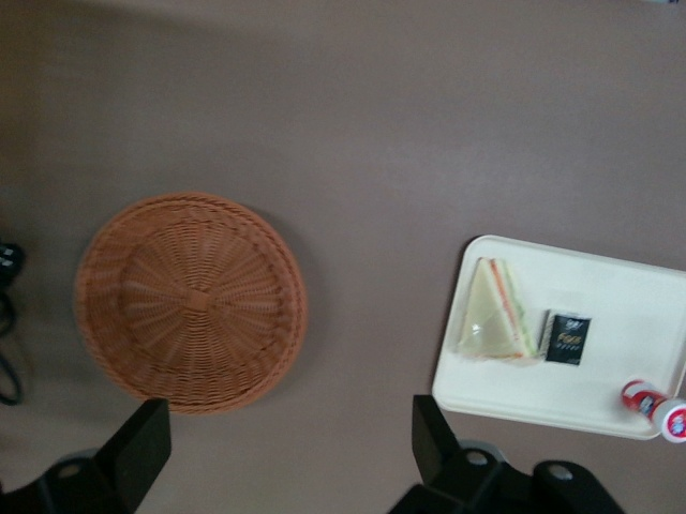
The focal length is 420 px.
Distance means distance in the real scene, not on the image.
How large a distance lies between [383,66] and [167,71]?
28.1 centimetres

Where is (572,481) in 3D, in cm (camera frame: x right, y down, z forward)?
(5.1, 4.9, 9.3)

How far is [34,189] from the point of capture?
551 millimetres

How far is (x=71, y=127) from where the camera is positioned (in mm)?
541

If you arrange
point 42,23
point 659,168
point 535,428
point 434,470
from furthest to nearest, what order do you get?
point 535,428
point 659,168
point 42,23
point 434,470

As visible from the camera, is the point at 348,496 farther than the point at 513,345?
Yes

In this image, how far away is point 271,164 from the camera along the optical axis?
0.56 meters

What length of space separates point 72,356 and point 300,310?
0.34 metres

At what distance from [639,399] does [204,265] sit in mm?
653

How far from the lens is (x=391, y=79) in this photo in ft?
1.80

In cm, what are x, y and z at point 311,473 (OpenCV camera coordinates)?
(-5.3, 32.3, 63.2)

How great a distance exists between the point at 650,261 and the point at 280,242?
1.751 feet

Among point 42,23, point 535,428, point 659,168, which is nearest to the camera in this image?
point 42,23

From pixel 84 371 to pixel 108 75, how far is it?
1.340 feet

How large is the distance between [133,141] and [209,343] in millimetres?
290

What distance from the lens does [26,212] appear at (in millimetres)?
555

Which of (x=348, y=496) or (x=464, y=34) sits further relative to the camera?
(x=348, y=496)

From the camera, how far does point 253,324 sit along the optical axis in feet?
1.91

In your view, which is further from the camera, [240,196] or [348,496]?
[348,496]

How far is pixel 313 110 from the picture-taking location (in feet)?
1.81

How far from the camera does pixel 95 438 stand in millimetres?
609

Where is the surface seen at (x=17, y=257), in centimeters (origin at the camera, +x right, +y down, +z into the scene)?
(-44.1, -0.7, 55.5)

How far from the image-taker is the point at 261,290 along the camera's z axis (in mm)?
574
